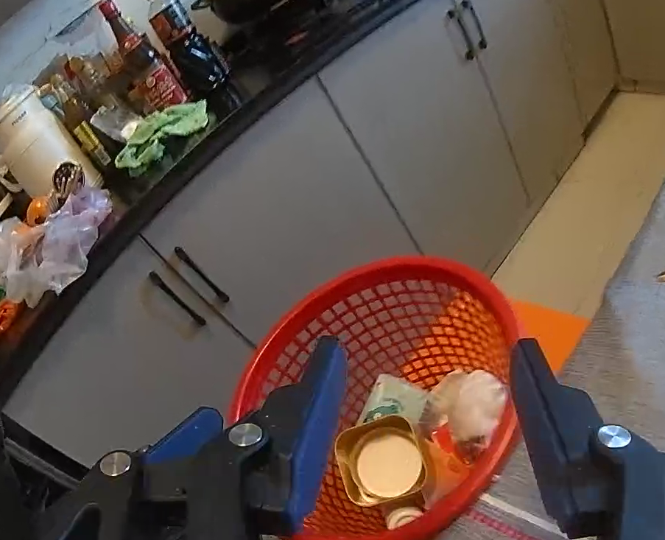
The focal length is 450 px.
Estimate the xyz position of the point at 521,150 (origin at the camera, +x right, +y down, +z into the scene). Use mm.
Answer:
(509, -324, 1118)

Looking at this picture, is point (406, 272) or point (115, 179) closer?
point (406, 272)

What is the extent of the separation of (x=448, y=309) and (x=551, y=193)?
3.780ft

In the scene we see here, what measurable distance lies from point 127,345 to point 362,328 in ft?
1.582

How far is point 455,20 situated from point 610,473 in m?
1.004

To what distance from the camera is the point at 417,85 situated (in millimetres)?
853

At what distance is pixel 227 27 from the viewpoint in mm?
1026

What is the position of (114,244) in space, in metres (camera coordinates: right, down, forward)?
(-0.329, -0.030, 0.621)

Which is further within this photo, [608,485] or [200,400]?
[200,400]

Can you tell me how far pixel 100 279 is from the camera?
2.046 ft

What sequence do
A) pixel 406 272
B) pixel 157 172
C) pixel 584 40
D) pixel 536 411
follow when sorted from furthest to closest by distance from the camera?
pixel 584 40 > pixel 157 172 > pixel 406 272 > pixel 536 411

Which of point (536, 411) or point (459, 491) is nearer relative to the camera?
point (536, 411)

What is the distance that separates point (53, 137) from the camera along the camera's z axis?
28.55 inches

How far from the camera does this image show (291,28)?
90.7 cm

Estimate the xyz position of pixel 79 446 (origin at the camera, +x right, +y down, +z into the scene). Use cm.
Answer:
(-45.6, 31.0, 66.0)

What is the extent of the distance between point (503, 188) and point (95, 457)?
1.127 metres

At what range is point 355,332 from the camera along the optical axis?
36.7 cm

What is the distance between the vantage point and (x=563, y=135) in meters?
1.230

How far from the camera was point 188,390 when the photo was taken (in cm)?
76.0

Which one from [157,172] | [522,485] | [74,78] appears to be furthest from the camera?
[74,78]

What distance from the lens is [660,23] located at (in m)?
1.048

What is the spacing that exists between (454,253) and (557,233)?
365 mm

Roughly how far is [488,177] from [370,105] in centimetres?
42.2
